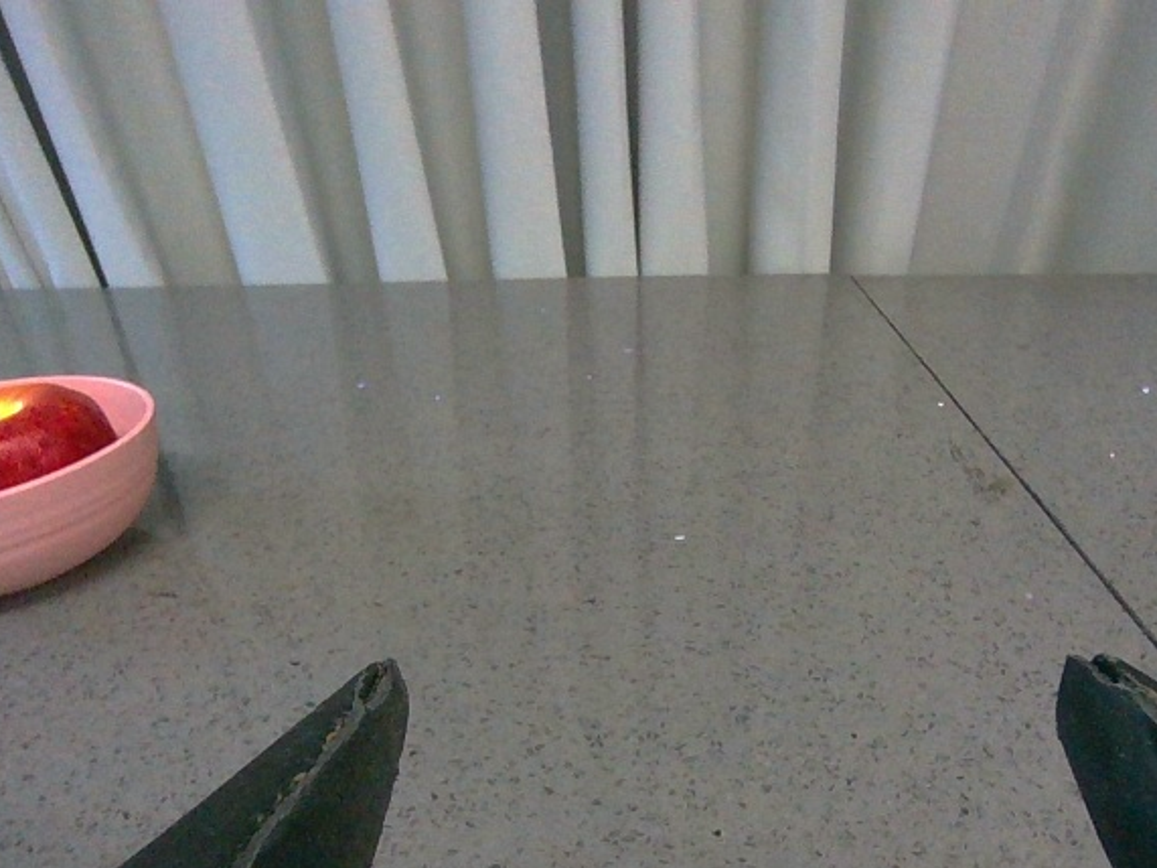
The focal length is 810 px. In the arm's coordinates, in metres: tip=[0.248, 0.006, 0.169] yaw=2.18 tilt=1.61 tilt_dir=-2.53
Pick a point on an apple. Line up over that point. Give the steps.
Apple: at (49, 426)
Spot straight below the gripper: below the image
Error right in the image ≈ -0.252 m
Error up in the image ≈ 0.219 m
Image right, in the arm's axes = (cos(yaw), sin(yaw)) = (cos(2.18), sin(2.18)) = (-0.572, 0.820)
Image up, in the arm's axes = (-sin(yaw), cos(yaw)) = (-0.820, -0.572)
Move = error right · image right + error up · image up = -0.252 · (-0.572, 0.820) + 0.219 · (-0.820, -0.572) = (-0.035, -0.332) m
Target = tip + move = (0.248, 0.006) + (-0.035, -0.332) = (0.213, -0.326) m
Distance to move = √((-0.035)² + (-0.332)²) = 0.334 m
Already lined up (within 0.02 m)? 0.334 ≥ 0.02, so no
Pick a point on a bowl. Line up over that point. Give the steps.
Bowl: at (59, 518)
Spot straight below the gripper: below the image
Error right in the image ≈ -0.228 m
Error up in the image ≈ 0.180 m
Image right, in the arm's axes = (cos(yaw), sin(yaw)) = (cos(2.18), sin(2.18)) = (-0.572, 0.820)
Image up, in the arm's axes = (-sin(yaw), cos(yaw)) = (-0.820, -0.572)
Move = error right · image right + error up · image up = -0.228 · (-0.572, 0.820) + 0.180 · (-0.820, -0.572) = (-0.017, -0.290) m
Target = tip + move = (0.248, 0.006) + (-0.017, -0.290) = (0.231, -0.284) m
Distance to move = √((-0.017)² + (-0.290)²) = 0.290 m
Already lined up (within 0.02 m)? 0.290 ≥ 0.02, so no
